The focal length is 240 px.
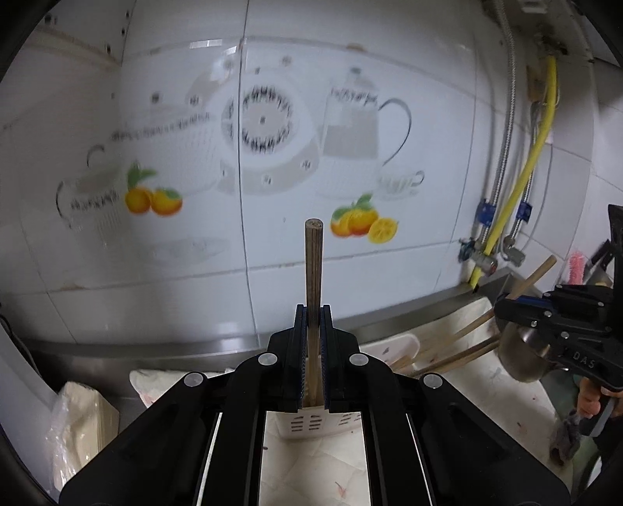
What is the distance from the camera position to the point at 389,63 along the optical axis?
199 millimetres

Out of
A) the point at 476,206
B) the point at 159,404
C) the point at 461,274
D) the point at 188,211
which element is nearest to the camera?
the point at 159,404

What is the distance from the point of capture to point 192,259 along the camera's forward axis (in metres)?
0.241

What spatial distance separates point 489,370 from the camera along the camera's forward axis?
0.354 m

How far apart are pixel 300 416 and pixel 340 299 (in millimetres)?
175

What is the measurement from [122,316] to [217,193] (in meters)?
0.220

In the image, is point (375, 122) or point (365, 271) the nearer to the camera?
point (375, 122)

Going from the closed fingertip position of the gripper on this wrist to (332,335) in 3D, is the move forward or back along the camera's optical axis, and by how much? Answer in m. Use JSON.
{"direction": "back", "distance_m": 0.038}

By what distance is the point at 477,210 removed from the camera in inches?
13.93

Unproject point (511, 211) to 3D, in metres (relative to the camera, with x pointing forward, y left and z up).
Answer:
(0.337, -0.377, 0.075)

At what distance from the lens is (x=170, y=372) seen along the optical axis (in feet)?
0.828

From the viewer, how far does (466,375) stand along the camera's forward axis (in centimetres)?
35.7

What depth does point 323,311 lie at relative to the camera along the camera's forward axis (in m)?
0.114

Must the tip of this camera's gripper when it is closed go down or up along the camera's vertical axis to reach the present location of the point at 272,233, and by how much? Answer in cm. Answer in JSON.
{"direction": "up", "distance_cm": 5.4}

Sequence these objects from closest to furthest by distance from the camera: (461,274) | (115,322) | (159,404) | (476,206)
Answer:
(159,404), (115,322), (476,206), (461,274)

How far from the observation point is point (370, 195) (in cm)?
27.4

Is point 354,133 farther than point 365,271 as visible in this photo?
No

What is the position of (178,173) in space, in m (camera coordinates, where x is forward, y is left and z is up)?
(0.195, 0.130, 0.075)

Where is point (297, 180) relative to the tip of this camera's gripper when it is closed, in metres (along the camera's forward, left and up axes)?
(0.108, 0.017, 0.108)

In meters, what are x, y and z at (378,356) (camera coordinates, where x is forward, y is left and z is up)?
(0.290, -0.085, -0.140)

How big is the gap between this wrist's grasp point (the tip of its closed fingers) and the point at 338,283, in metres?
0.196

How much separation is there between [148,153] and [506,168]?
55.5 cm

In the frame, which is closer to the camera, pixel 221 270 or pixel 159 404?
pixel 159 404

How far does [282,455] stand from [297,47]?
1.614 feet

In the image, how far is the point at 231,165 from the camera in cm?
21.0
